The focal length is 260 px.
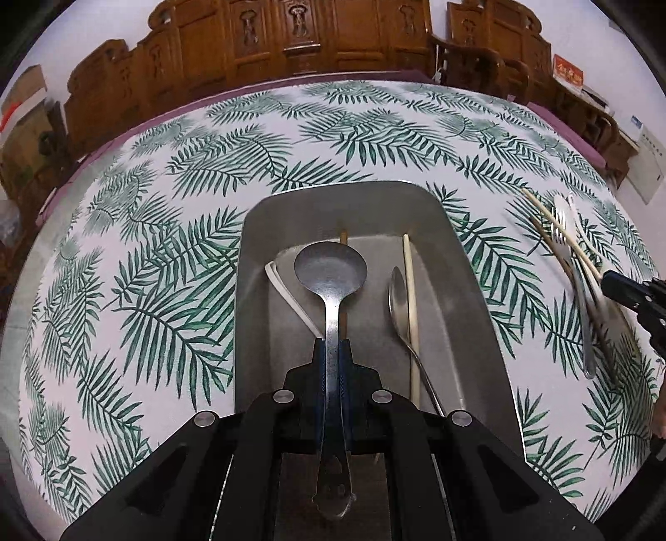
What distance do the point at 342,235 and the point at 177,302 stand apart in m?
0.145

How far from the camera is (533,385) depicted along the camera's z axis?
13.1cm

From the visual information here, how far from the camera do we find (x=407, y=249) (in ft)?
0.615

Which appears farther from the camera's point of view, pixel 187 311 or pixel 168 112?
pixel 168 112

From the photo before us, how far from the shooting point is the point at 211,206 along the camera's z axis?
0.239 meters

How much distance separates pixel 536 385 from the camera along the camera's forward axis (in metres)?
0.131

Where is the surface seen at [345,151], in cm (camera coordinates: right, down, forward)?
(1.5, -15.4, 27.2)

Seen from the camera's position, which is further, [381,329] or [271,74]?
[271,74]

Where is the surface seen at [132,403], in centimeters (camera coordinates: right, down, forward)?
(-15.8, 9.5, 13.9)

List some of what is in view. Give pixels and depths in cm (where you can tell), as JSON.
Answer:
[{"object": "loose utensils", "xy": [563, 232]}, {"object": "white utensil", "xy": [287, 296], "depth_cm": 16.7}, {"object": "grey metal tray", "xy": [458, 266], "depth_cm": 13.5}, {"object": "pale chopstick", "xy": [410, 291], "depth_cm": 17.0}, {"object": "leaf-patterned cloth", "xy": [167, 250], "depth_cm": 21.3}, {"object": "round-bowled metal spoon", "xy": [331, 271], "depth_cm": 15.6}]

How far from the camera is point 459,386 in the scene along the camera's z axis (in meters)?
0.139

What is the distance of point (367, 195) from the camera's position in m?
0.165

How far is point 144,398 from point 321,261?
0.563 ft

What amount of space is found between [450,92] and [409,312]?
56.5 centimetres

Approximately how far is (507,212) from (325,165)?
0.202 m

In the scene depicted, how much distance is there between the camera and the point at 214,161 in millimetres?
289

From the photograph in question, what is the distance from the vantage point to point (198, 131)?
355 mm

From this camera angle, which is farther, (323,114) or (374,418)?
(323,114)
